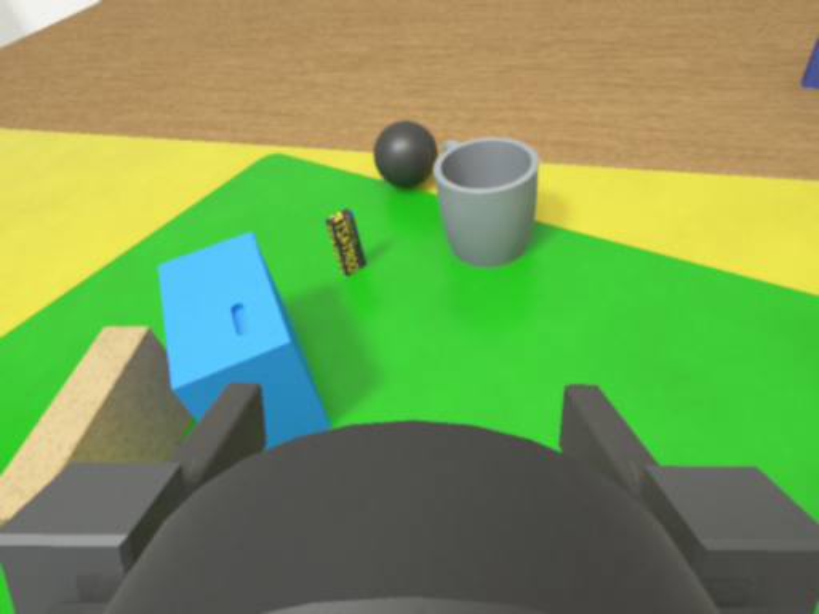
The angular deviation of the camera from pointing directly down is 45°.
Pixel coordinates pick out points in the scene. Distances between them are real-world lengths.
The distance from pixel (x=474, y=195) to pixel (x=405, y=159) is 4.7 inches.
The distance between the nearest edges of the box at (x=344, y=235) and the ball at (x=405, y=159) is 3.2 inches.
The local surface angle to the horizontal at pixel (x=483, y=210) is 89°.
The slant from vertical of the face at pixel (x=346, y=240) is 1°.
